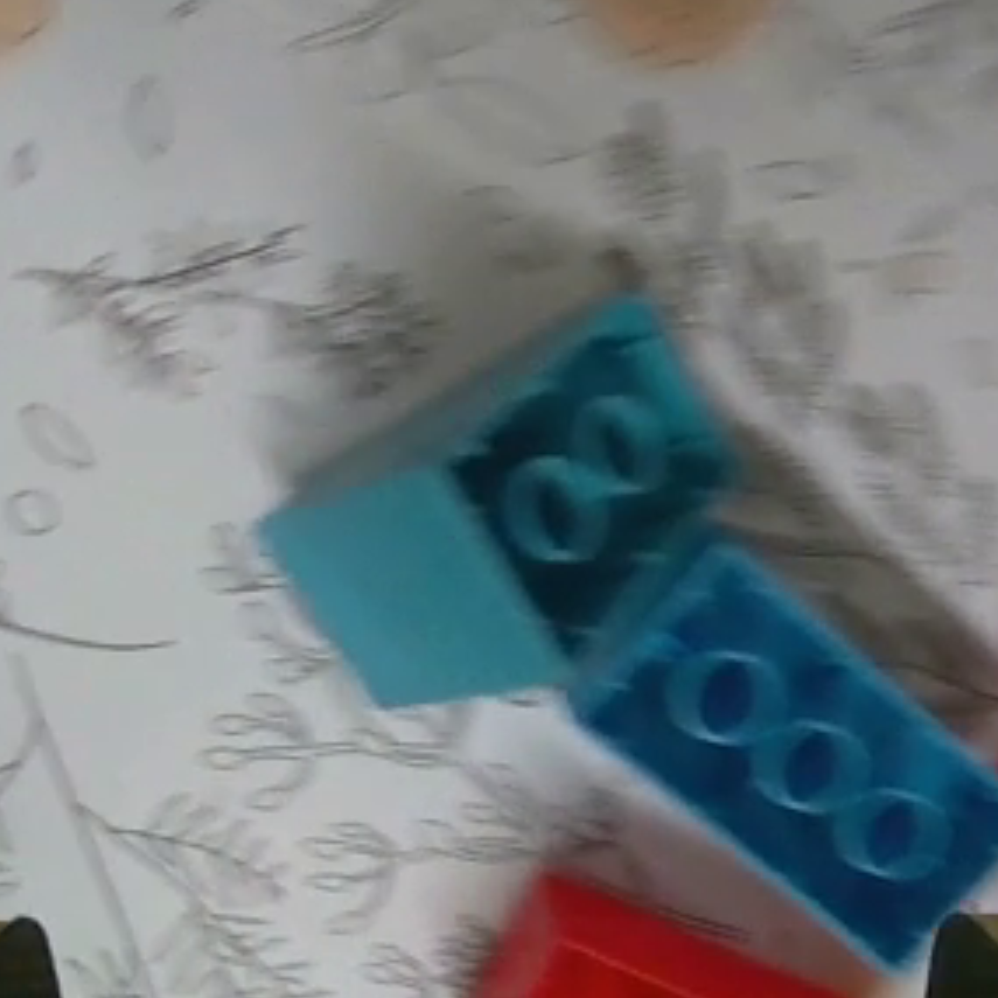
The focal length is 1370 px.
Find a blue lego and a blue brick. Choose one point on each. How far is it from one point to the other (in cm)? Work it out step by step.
Blue lego: pixel (747, 709), depth ≈ 18.3 cm
Blue brick: pixel (491, 541), depth ≈ 16.6 cm
Offset in the image plane ≈ 4.2 cm
Depth offset = 18.3 − 16.6 = 1.7 cm
Straight-line distance = √(offset in the image plane² + depth offset²) = √(4.2² + 1.7²) = 4.5 cm
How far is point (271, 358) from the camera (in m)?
0.190
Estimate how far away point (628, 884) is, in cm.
21.0
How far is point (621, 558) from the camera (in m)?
0.177
